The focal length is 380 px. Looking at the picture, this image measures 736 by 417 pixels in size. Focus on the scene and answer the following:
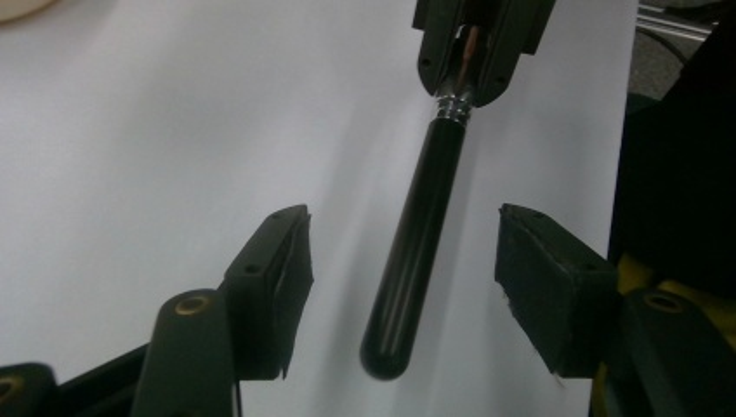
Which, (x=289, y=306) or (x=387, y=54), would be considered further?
(x=387, y=54)

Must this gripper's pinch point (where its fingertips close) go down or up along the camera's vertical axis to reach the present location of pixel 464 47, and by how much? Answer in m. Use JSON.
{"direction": "up", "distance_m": 0.061}

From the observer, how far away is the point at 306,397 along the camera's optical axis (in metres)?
0.14

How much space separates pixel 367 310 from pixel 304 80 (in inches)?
4.49

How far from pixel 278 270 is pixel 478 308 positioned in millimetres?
106

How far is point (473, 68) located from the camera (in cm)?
12.4

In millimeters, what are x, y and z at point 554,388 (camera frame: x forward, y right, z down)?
(147, 73, 70)

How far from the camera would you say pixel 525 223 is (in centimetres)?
9.0

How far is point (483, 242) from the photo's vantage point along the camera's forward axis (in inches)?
6.46

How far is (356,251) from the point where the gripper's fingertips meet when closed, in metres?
0.05

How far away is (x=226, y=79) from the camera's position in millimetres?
185

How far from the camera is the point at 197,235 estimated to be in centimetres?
16.1

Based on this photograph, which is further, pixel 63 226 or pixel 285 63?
pixel 285 63

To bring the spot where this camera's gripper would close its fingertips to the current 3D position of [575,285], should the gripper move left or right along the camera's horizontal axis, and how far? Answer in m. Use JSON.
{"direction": "right", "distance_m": 0.029}

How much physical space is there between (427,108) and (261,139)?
0.267 feet

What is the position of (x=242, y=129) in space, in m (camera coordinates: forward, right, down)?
(0.177, -0.059, -0.037)

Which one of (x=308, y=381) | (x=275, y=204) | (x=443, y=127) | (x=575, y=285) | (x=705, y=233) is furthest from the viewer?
(x=705, y=233)

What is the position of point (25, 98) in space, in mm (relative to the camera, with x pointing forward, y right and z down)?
(179, -164, -53)

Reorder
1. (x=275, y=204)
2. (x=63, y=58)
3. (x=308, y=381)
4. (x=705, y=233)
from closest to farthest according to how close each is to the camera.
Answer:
(x=308, y=381), (x=275, y=204), (x=63, y=58), (x=705, y=233)

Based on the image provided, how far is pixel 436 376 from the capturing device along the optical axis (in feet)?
0.48

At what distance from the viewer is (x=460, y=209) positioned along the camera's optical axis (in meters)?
0.17

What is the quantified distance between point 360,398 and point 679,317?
11.3 centimetres

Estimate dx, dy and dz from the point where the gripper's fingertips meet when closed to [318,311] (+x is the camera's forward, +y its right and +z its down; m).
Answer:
(0.039, -0.030, 0.034)

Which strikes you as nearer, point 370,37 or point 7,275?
point 7,275

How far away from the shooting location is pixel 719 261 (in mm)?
212

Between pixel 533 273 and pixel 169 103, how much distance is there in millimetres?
176

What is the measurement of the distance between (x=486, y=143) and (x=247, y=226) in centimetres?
11.7
